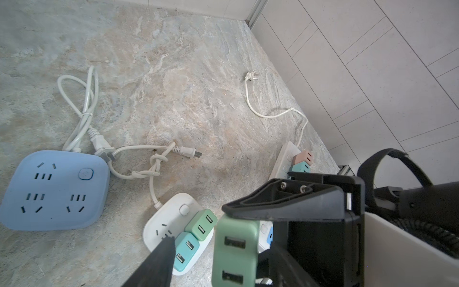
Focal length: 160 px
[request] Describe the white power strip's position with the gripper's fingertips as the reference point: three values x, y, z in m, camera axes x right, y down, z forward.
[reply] [-0.083, 0.041, 0.174]
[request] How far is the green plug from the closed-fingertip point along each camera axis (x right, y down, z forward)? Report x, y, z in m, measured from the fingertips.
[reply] [0.009, 0.003, 0.001]
